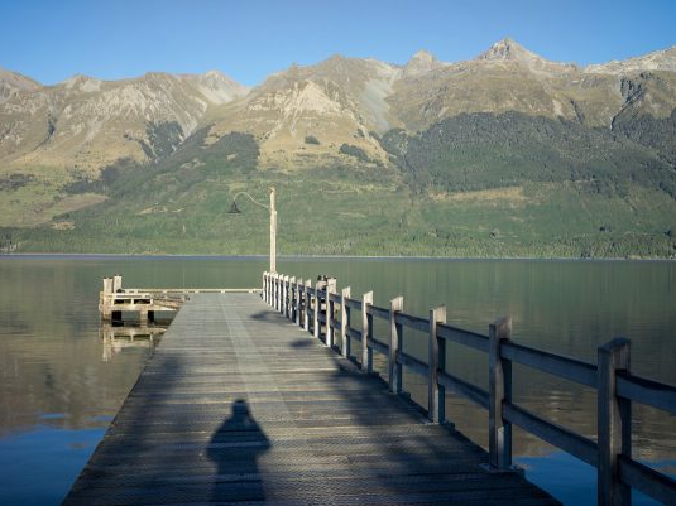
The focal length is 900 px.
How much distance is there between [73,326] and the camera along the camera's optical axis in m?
44.2

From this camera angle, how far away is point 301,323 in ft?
89.4

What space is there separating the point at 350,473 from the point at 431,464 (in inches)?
33.4

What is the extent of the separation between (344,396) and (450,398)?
405 inches

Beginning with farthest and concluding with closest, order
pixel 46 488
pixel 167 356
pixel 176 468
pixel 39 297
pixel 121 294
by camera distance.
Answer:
pixel 39 297, pixel 121 294, pixel 167 356, pixel 46 488, pixel 176 468

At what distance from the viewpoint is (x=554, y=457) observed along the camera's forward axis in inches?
657

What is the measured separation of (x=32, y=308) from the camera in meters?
55.6

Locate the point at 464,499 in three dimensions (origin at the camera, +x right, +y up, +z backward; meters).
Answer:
(1.06, -2.07, -7.58)

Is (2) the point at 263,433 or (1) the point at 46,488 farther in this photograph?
(1) the point at 46,488

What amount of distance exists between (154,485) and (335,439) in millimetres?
2507

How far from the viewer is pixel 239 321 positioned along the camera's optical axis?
29.3 m

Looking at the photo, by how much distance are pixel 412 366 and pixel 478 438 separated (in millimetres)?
6448

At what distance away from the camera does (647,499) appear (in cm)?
1458

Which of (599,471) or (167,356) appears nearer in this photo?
(599,471)

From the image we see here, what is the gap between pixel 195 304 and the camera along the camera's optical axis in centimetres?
3947

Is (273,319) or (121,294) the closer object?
(273,319)

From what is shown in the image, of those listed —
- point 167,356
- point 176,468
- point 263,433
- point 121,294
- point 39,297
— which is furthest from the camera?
point 39,297

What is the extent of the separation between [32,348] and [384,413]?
26.3 meters

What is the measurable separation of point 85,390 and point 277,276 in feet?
41.0

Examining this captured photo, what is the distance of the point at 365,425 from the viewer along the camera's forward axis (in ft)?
35.3

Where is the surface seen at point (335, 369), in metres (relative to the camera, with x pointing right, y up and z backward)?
(-0.05, -2.10, -16.31)

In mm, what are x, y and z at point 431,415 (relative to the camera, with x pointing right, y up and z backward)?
(1140, -1988, -11002)

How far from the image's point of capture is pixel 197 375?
51.7ft
